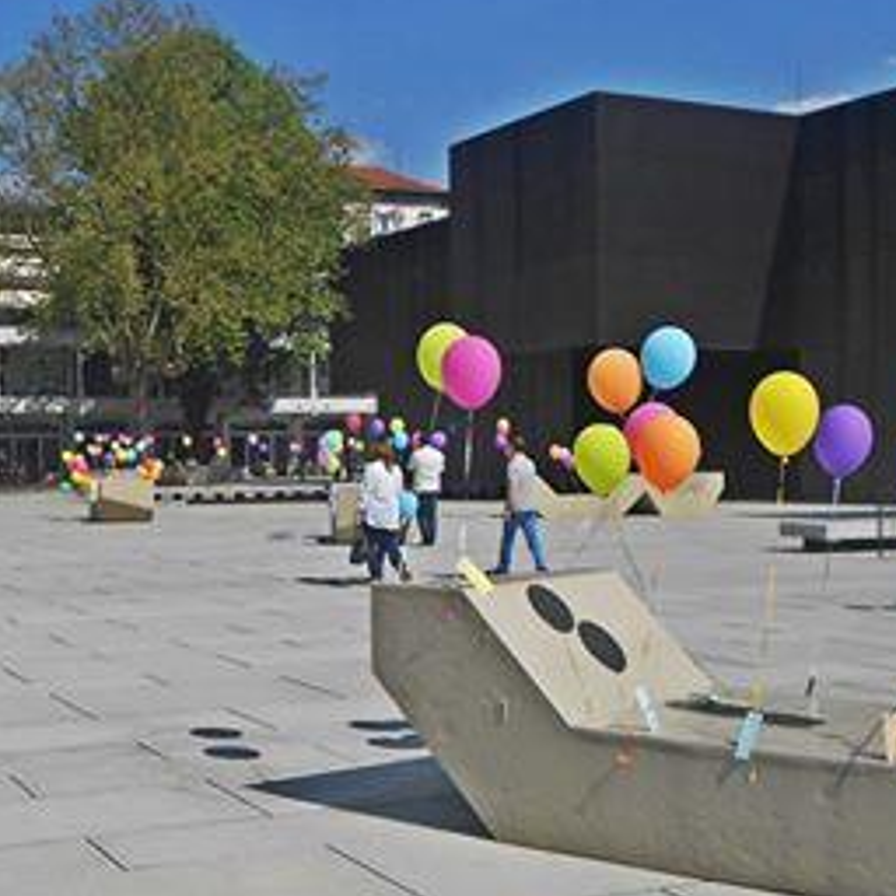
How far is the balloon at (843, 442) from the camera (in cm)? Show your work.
Edge pixels: (843, 402), (843, 480)
Physical size ≈ 36.7 cm
Size in the image = 480 − 402 = 78 px
Focal length ≈ 1460 px
Distance = focal length × physical size ÷ size in the image = 1460 × 36.7 ÷ 78 = 686.9 cm
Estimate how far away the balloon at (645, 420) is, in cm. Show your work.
Edge pixels: (625, 436), (668, 405)
Physical size ≈ 25.2 cm
Size in the image = √((668 − 625)² + (436 − 405)²) = 53 px
Distance = focal length × physical size ÷ size in the image = 1460 × 25.2 ÷ 53 = 694.2 cm
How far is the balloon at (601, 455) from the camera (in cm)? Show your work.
Edge pixels: (601, 422), (601, 497)
Physical size ≈ 37.3 cm
Size in the image = 497 − 422 = 75 px
Distance = focal length × physical size ÷ size in the image = 1460 × 37.3 ÷ 75 = 726.1 cm
